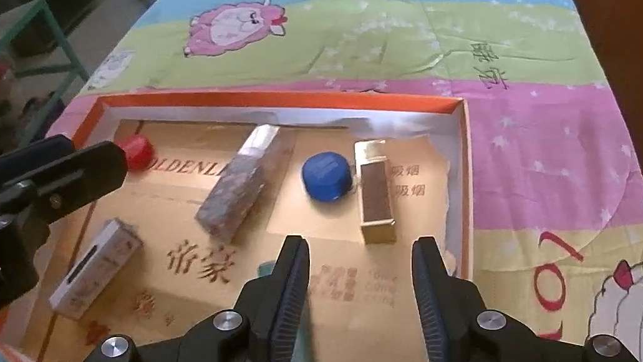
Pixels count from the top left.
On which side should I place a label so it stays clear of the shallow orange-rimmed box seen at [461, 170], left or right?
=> left
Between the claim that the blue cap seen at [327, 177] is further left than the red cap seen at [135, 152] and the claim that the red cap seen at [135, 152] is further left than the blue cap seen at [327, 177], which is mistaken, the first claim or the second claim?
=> the first claim
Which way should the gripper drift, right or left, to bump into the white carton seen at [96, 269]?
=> left
